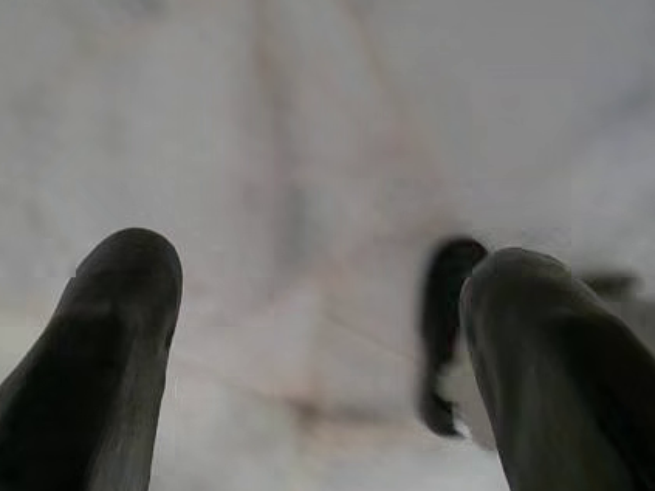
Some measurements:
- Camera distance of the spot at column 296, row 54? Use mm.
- 616 mm
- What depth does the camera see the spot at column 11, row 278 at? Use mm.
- 618 mm
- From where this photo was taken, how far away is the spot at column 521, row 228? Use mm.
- 638 mm
